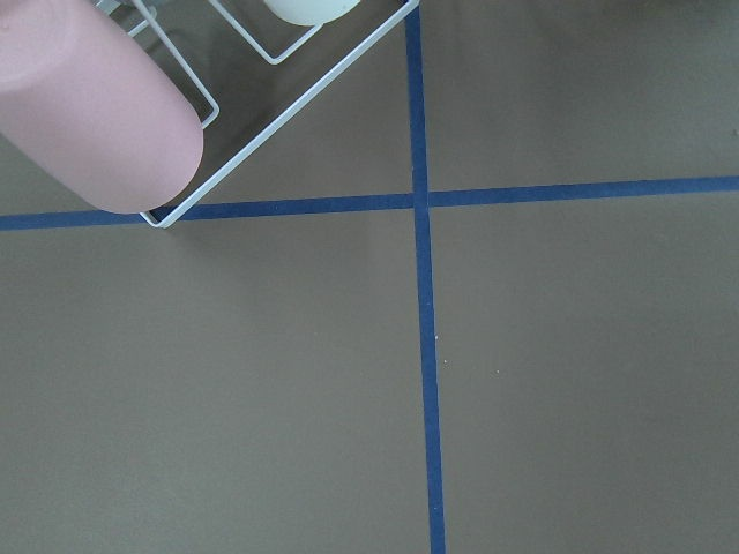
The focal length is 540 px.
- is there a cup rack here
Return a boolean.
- True
